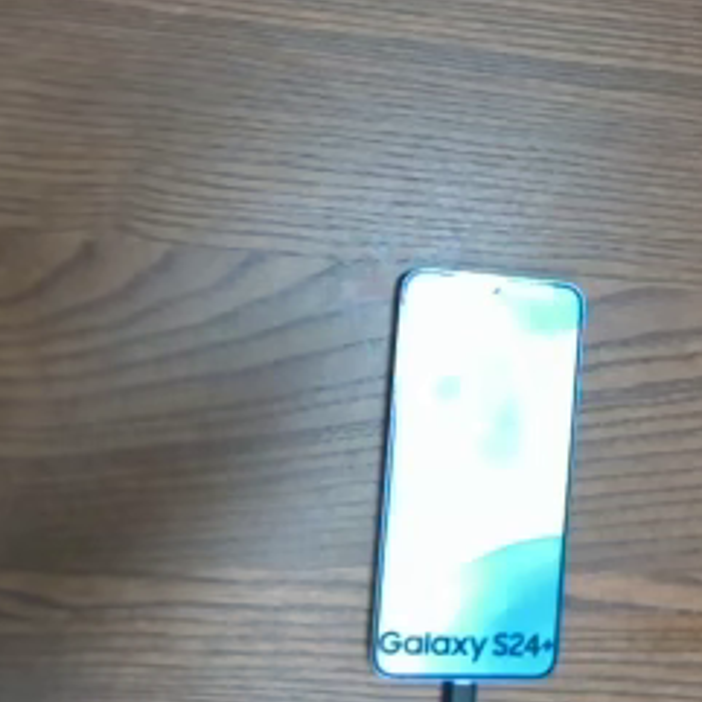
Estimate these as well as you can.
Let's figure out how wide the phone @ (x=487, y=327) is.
Around 7.4 cm
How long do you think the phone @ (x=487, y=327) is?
Around 15.7 cm
